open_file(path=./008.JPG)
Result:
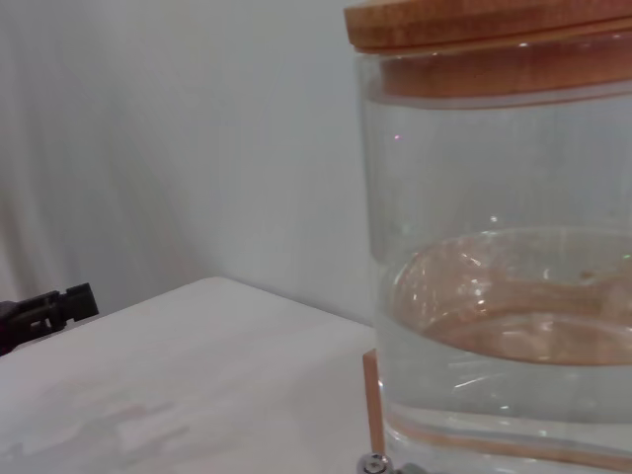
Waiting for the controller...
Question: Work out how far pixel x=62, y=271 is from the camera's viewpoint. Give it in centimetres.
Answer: 121.4 cm

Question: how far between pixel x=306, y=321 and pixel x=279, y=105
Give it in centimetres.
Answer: 24.4 cm

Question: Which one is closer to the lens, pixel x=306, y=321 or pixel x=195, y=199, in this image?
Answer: pixel x=306, y=321

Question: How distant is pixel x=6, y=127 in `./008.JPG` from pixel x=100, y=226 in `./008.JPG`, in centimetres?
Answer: 34.9 cm

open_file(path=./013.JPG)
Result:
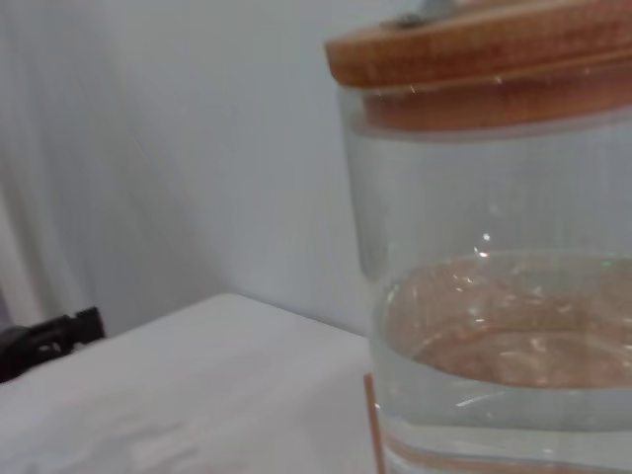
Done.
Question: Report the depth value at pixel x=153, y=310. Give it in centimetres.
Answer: 106.7 cm

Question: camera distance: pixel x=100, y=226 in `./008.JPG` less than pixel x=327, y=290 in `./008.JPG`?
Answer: no

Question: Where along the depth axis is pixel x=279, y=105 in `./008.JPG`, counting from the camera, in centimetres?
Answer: 64.8 cm

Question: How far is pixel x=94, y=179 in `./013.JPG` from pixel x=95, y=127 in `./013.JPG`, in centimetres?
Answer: 10.5 cm

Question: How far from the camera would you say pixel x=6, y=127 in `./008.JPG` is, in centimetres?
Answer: 119.8 cm

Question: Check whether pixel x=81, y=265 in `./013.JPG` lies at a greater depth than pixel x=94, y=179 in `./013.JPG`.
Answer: yes

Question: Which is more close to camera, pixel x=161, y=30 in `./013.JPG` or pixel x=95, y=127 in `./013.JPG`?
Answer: pixel x=161, y=30 in `./013.JPG`

